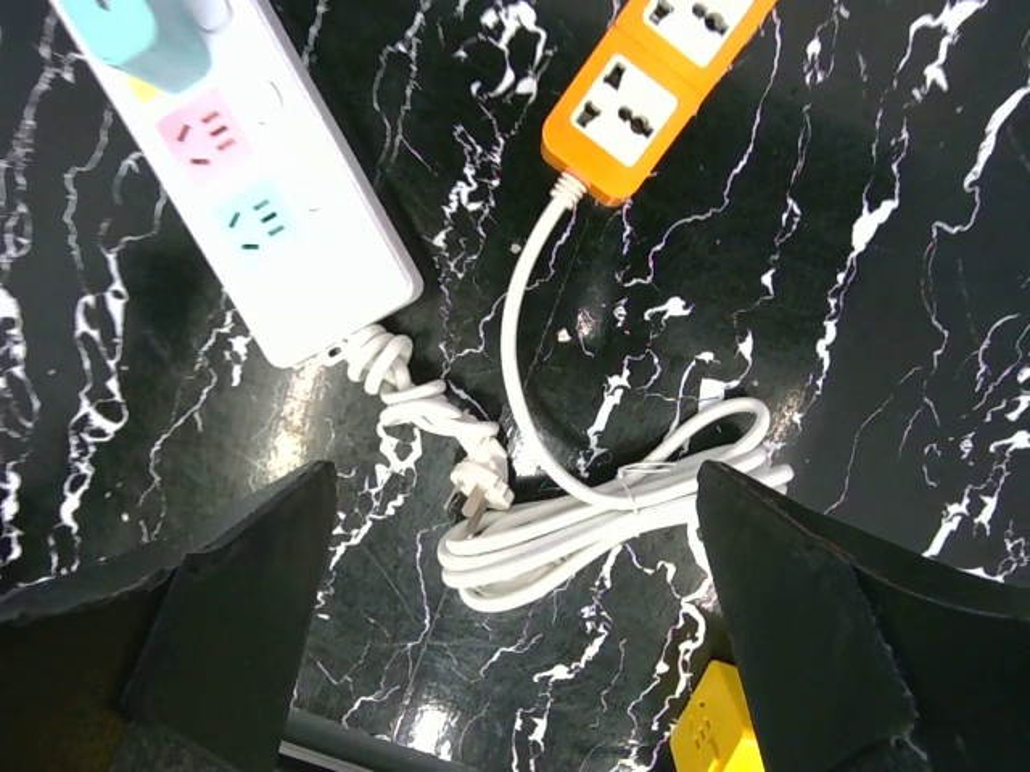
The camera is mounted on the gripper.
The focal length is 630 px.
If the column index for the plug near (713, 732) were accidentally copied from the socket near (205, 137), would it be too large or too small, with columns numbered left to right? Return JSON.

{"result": "too small"}

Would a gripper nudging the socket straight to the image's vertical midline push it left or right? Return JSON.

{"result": "right"}

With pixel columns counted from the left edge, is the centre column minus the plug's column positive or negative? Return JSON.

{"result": "negative"}

